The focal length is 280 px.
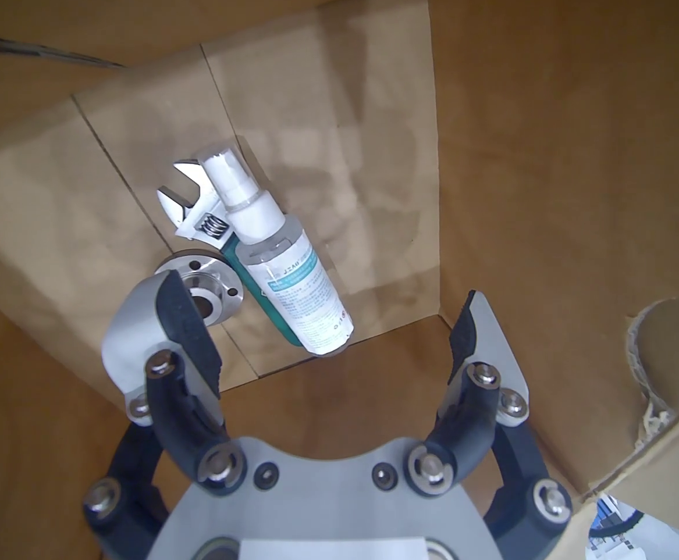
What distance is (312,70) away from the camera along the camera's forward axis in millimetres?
139

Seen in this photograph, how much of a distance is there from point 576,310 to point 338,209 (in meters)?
0.137

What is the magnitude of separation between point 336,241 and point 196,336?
0.117m

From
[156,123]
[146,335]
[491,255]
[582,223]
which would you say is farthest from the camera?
[491,255]

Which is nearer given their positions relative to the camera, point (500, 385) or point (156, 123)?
point (500, 385)

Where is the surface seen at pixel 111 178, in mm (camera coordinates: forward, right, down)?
(138, -122, -54)

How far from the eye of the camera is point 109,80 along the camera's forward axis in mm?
117

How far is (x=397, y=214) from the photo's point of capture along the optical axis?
0.651ft

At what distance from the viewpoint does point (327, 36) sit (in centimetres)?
13.3

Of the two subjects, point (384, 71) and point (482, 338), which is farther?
point (384, 71)

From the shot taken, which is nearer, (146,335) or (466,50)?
(146,335)

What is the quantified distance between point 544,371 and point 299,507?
162 mm

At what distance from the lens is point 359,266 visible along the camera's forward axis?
0.212 meters

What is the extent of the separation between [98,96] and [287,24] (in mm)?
96

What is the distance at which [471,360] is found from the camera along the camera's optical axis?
9.2 cm

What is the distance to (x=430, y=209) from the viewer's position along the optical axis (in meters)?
0.203

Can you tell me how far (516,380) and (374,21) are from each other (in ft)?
0.573

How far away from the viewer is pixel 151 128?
132 millimetres

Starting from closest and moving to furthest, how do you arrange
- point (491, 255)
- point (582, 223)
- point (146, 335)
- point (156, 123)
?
point (146, 335)
point (582, 223)
point (156, 123)
point (491, 255)

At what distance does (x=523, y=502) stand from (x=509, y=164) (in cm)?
13.3

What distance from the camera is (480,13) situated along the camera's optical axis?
0.373 ft

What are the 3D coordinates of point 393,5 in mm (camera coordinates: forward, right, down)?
(134, 27, -139)

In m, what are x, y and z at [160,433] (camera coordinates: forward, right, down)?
(0.067, -0.046, 0.040)
